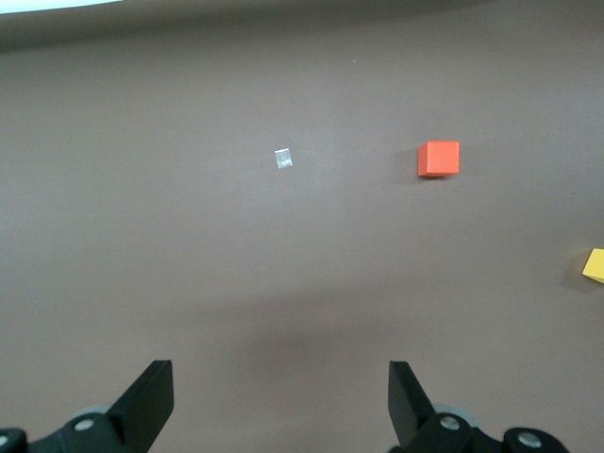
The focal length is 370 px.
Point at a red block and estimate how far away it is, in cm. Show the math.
Pixel: (437, 156)
Endpoints: (418, 158), (459, 158)
Span in pixels = 459 − 418 = 41 px
Actual span ≈ 6.0 cm
Distance = focal length × actual span / span in pixels = 370 × 6.0 / 41 = 54.1 cm
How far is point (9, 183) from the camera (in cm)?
60.4
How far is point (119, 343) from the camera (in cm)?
61.9
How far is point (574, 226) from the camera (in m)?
0.61
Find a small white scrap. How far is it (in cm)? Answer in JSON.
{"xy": [284, 156], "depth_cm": 60.5}
